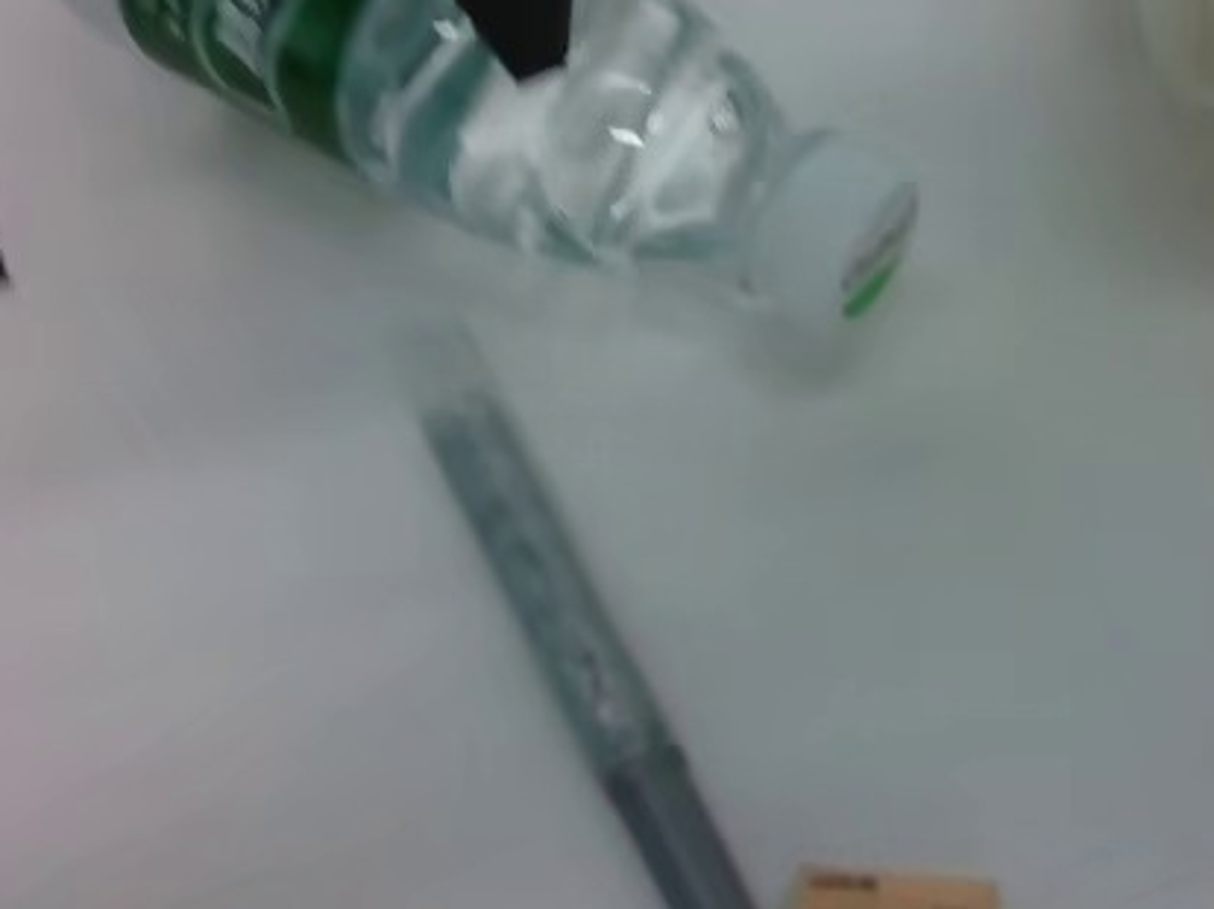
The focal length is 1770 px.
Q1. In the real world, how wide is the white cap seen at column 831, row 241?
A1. 2.6 centimeters

